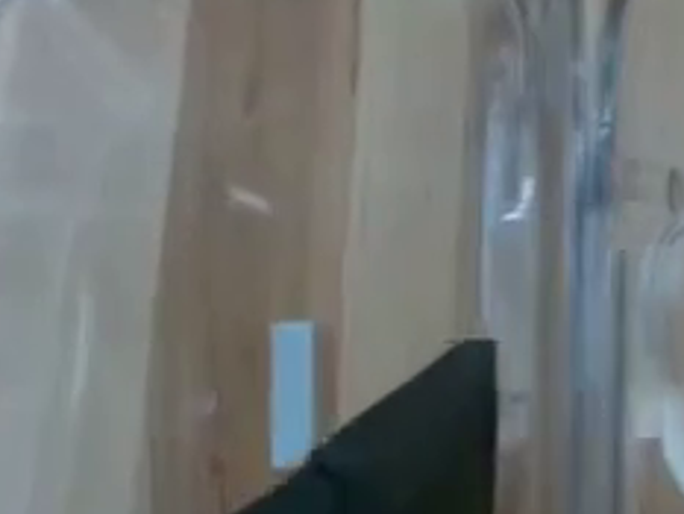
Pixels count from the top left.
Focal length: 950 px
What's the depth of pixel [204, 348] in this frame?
Around 23.5 cm.

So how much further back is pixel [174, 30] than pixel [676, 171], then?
Around 4.0 cm.

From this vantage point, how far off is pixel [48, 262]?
Around 25.0 cm.

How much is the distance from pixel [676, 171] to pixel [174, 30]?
Around 13.3 cm.

